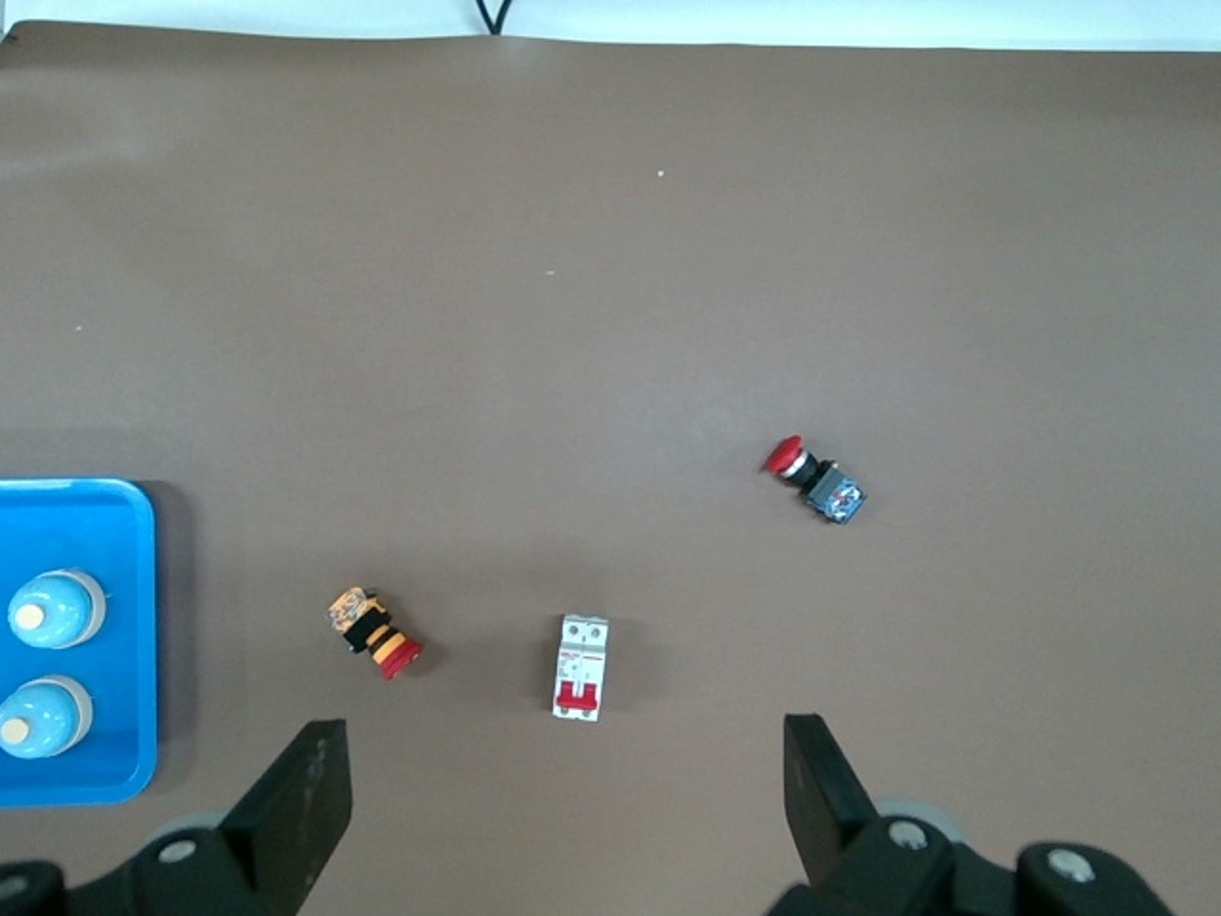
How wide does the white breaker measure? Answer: I'd say 3.6cm.
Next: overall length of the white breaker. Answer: Probably 7.9cm.
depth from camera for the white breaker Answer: About 56.1cm.
